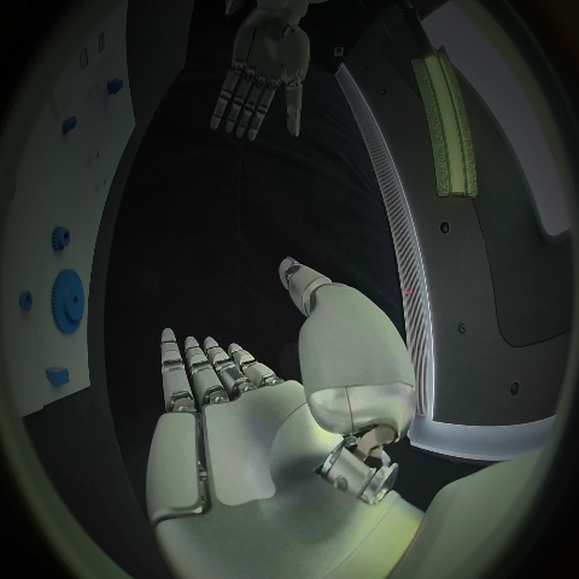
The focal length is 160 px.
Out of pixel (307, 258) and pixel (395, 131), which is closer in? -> Pixel (307, 258) sits closer.
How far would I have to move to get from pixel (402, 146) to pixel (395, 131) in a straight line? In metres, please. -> Best guess: 0.157m.
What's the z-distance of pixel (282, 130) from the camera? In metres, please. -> I'd say 0.736m.
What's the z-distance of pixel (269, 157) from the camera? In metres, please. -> Roughly 0.642m.
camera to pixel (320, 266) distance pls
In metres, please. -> Somewhere near 0.615m.
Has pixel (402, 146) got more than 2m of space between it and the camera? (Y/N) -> N
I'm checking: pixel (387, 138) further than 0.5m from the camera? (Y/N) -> Y
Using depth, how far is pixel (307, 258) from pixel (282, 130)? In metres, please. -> roughly 0.633m
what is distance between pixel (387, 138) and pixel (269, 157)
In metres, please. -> Around 1.306m, point to point.
